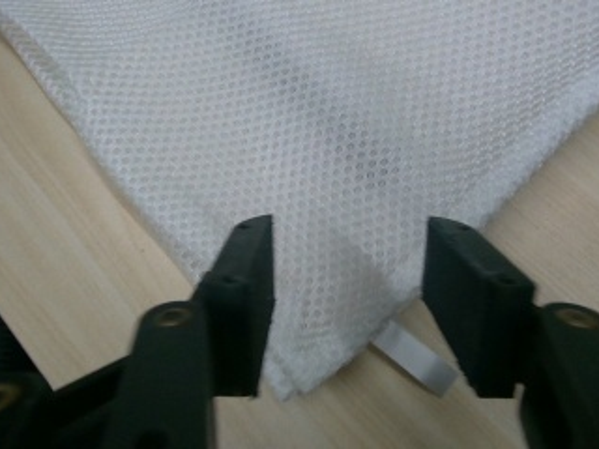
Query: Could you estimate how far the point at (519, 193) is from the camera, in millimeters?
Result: 142 mm.
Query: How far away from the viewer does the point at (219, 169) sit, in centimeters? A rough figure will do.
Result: 16 cm.
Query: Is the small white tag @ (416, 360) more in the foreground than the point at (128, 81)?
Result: Yes.
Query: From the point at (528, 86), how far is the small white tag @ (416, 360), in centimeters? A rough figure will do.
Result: 11 cm.
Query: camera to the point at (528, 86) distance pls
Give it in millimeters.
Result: 147 mm.
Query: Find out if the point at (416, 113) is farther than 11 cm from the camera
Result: Yes.
